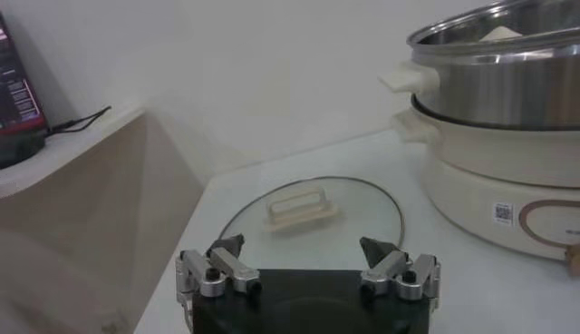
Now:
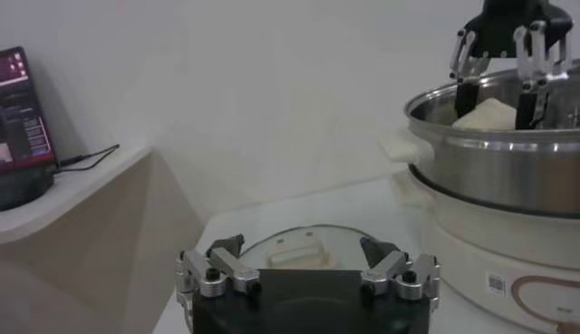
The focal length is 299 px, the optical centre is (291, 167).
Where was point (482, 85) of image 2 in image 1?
[492, 16]
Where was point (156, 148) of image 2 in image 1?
[149, 109]
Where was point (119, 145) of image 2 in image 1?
[110, 107]
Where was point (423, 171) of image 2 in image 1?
[428, 104]
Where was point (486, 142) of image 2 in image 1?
[497, 56]
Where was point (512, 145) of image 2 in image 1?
[526, 55]
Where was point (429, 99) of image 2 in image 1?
[433, 32]
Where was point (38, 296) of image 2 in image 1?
[47, 264]
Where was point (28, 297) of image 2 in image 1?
[37, 265]
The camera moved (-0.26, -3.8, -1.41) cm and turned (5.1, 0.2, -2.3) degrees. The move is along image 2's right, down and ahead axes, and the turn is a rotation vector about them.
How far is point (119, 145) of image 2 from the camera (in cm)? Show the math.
Match in image 1: (110, 107)
Lens distortion: small
With the camera's turn undone = (110, 107) rotated by (-5.1, -0.2, 2.3) degrees = (113, 127)
Disparity in y = 127 - 145 = -18 px
Pixels from centre = 127 - 167 = -40 px
Depth = (focal length × move down - pixels from centre × move ahead) / disparity = (299 × (-3.8) - (-40) × (-1.41)) / (-18) = (-1136.2 - 56.4) / (-18) = -1192.6 / (-18) = 66.3 cm
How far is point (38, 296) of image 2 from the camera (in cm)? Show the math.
Match in image 1: (47, 264)
Lens distortion: small
With the camera's turn undone = (47, 264) rotated by (-5.1, -0.2, 2.3) degrees = (33, 284)
Disparity in y = 284 - 296 = -12 px
Pixels from centre = 284 - 167 = 117 px
Depth = (focal length × move down - pixels from centre × move ahead) / disparity = (299 × (-3.8) - 117 × (-1.41)) / (-12) = (-1136.2 - (-164.97)) / (-12) = -971.23 / (-12) = 80.9 cm
